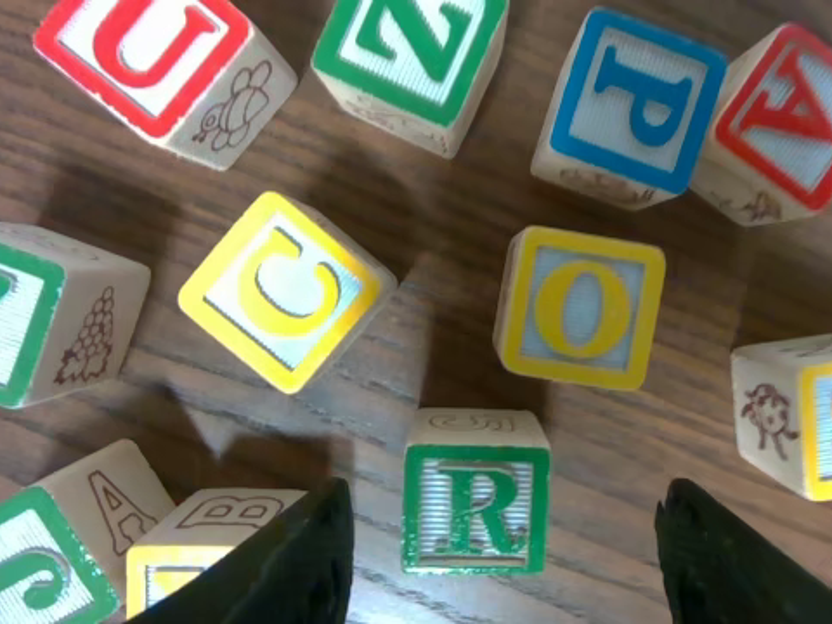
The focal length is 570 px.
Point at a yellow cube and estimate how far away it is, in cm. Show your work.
Pixel: (585, 279)
Endpoints: (566, 380), (591, 237)
Apparent size = √((591 - 566)² + (380 - 237)²) = 145 px
Physical size ≈ 2.9 cm
Distance = focal length × physical size / apparent size = 570 × 2.9 / 145 = 11.4 cm
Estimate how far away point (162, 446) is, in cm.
14.0
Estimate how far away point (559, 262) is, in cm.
11.3
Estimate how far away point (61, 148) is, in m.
0.134
